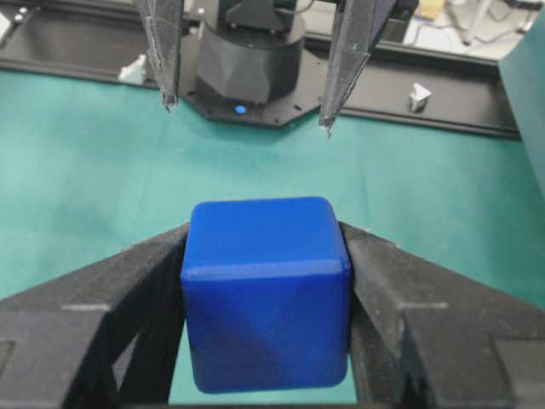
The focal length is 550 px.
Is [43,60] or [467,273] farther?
[43,60]

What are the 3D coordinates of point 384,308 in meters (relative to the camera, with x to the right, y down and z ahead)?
(0.020, 0.016, 0.096)

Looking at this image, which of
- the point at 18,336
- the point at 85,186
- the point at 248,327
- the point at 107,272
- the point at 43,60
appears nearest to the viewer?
the point at 18,336

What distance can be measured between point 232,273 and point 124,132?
19.98 inches

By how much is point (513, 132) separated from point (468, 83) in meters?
0.100

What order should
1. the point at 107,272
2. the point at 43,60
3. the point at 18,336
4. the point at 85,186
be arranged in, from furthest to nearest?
the point at 43,60 → the point at 85,186 → the point at 107,272 → the point at 18,336

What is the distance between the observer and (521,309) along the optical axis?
8.5 centimetres

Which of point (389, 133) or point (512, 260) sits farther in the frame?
point (389, 133)

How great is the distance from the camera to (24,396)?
3.05 inches

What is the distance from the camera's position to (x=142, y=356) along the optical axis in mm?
118

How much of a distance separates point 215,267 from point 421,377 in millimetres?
59

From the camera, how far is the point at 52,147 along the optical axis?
1.870 feet

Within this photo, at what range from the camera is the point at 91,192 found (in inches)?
21.43

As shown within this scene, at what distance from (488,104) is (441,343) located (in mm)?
726

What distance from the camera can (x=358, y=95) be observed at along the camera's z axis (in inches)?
27.45

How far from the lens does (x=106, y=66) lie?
66.5 centimetres

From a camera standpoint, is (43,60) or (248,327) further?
(43,60)

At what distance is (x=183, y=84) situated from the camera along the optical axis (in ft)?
2.097

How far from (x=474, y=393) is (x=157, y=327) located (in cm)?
7.2

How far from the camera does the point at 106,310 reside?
0.088 meters

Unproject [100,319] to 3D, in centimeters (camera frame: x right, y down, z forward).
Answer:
(-2.5, 1.6, 8.4)

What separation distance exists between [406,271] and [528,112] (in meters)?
0.661

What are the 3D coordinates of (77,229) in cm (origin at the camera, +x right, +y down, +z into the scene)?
(-17.7, 1.5, 51.5)
